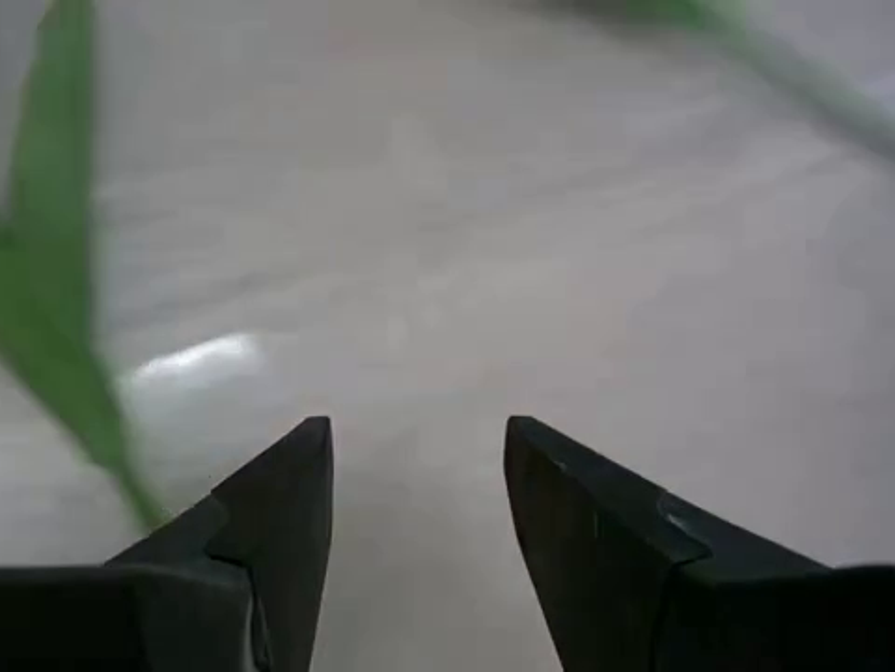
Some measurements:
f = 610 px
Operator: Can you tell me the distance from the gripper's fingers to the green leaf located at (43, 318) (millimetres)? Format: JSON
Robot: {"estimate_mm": 80}
